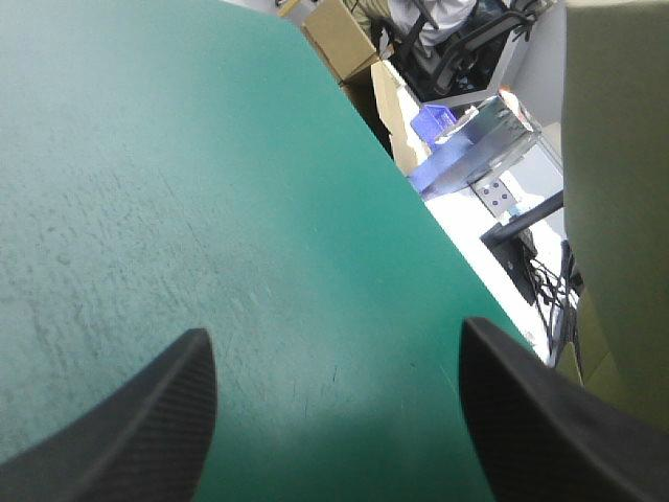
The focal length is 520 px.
(1) Say which is nearer to the lens: pixel (420, 311) or pixel (315, 310).
(A) pixel (315, 310)
(B) pixel (420, 311)
Solution: (A) pixel (315, 310)
(2) What's the distance to pixel (82, 355) from the camera position?
(A) 186mm
(B) 335mm
(C) 602mm
(D) 1083mm
Solution: (B) 335mm
(3) Pixel (407, 304) — depth?
(A) 1371mm
(B) 642mm
Solution: (B) 642mm
